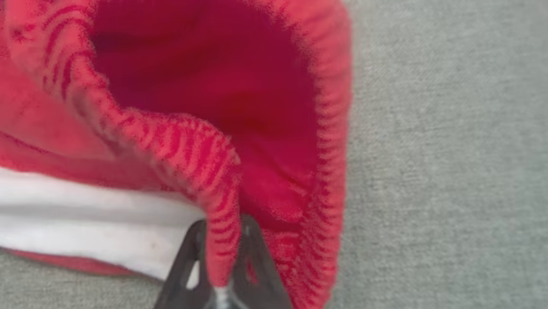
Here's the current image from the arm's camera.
In this image, the surface at <391, 13> is behind the surface at <355, 239> by roughly 36 millimeters.
The range from the camera to the surface at <473, 8> is 147 millimeters.
From where the picture was taken, the surface at <435, 254> is about 111 millimeters away.
